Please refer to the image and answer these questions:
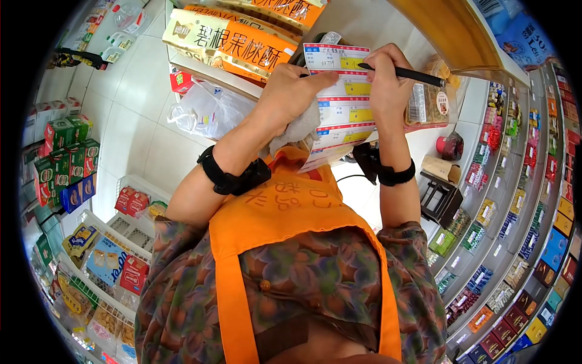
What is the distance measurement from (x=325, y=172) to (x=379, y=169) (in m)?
0.172

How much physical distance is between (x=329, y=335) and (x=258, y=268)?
0.301 feet

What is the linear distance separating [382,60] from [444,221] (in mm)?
1684

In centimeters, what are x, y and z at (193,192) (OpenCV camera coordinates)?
(-14.2, 0.8, 21.0)

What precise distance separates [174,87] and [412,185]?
28.70 inches

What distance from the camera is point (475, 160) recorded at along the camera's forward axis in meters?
1.251

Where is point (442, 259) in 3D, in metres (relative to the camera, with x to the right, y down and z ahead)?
(1.339, 0.706, 1.340)

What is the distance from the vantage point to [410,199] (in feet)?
0.865

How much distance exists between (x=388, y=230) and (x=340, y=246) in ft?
0.483

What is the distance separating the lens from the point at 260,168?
0.878 ft

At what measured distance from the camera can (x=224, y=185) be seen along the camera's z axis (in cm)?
22.3

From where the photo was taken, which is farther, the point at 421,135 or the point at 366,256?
the point at 421,135

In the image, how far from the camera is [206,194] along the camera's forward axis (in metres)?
0.218

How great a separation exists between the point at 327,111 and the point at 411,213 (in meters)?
0.209

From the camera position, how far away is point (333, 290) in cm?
15.6

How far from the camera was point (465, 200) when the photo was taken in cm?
122.5

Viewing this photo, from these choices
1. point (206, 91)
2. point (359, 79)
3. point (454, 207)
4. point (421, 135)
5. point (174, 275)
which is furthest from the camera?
point (421, 135)

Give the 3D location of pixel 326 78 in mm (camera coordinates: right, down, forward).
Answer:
(27, -130, 197)

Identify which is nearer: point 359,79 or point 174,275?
point 174,275

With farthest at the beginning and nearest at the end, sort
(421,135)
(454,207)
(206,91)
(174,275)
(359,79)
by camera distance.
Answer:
(421,135)
(454,207)
(206,91)
(359,79)
(174,275)

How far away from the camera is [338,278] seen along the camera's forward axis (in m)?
0.172

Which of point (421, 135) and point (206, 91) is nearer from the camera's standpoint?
point (206, 91)

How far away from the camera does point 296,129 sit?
0.218 m
